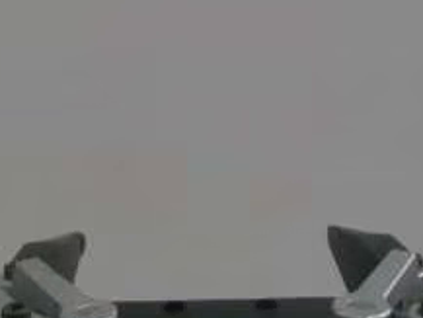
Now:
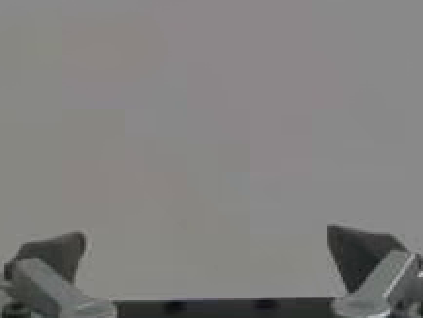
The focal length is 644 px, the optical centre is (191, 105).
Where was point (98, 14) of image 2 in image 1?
[37, 13]
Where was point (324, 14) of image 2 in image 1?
[255, 0]
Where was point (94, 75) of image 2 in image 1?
[36, 73]
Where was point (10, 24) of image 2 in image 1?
out of view
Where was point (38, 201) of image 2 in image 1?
out of view
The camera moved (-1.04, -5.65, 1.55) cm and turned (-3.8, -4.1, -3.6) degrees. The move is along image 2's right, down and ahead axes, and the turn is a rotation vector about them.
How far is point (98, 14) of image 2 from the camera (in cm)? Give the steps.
Same point in image 1: (37, 13)
Lens distortion: small
With the camera's turn undone = (37, 13) rotated by (3.8, 4.1, 3.6) degrees = (91, -38)
Parallax in y = -38 − 14 = -52 px
Pixels from centre = -38 − 105 = -143 px
Depth = (focal length × move down − pixels from centre × move ahead) / parallax = (644 × (-5.65) − (-143) × 1.55) / (-52) = (-3638.6 − (-221.65)) / (-52) = -3416.95 / (-52) = 65.7 cm
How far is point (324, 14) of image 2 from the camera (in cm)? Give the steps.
Same point in image 1: (255, 0)
Lens distortion: small
With the camera's turn undone = (255, 0) rotated by (3.8, 4.1, 3.6) degrees = (311, -40)
Parallax in y = -40 − 14 = -54 px
Pixels from centre = -40 − 105 = -145 px
Depth = (focal length × move down − pixels from centre × move ahead) / parallax = (644 × (-5.65) − (-145) × 1.55) / (-54) = (-3638.6 − (-224.75)) / (-54) = -3413.85 / (-54) = 63.2 cm
